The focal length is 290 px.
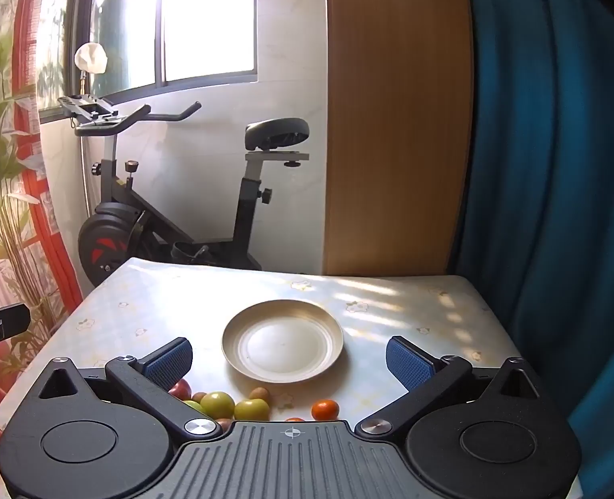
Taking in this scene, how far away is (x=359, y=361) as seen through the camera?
1.452 feet

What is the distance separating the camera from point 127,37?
102.1cm

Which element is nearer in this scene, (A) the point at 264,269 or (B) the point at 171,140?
(B) the point at 171,140

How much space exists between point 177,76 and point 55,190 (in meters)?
0.778

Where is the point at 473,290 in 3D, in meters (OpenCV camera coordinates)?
(0.393, 0.090, 0.621)

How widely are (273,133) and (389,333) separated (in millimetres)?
590

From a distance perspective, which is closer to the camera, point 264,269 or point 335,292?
point 335,292

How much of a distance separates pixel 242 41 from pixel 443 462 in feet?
4.802

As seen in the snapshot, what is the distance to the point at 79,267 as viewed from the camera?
1.121 metres

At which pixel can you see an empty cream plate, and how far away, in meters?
(283,341), 0.476 meters

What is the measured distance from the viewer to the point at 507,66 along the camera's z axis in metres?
0.423

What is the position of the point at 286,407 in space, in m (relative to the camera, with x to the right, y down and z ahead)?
(-0.026, 0.214, 0.365)

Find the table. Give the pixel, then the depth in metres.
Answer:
(403, 309), 0.558 metres

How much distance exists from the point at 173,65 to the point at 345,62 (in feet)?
3.534

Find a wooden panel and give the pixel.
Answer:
[395, 149]

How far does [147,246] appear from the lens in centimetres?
103.1

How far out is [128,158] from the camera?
1.180 metres

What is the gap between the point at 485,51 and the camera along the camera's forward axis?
1.460 feet

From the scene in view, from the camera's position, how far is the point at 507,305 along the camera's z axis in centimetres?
54.9

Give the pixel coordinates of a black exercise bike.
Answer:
(157, 216)

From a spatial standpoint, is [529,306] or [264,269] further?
[264,269]
